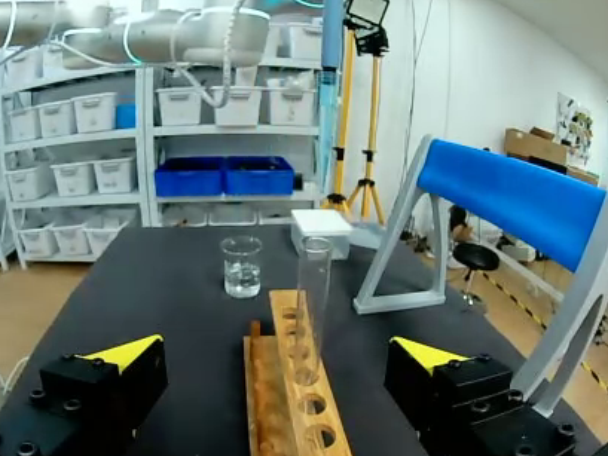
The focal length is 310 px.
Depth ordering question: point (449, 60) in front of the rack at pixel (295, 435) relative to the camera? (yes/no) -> No
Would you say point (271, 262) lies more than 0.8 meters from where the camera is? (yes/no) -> No
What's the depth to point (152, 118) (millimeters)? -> 1613 millimeters
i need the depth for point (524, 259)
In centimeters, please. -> 240.7 centimeters
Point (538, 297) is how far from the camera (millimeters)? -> 1883 millimeters
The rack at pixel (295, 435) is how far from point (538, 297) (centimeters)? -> 253.1 centimeters
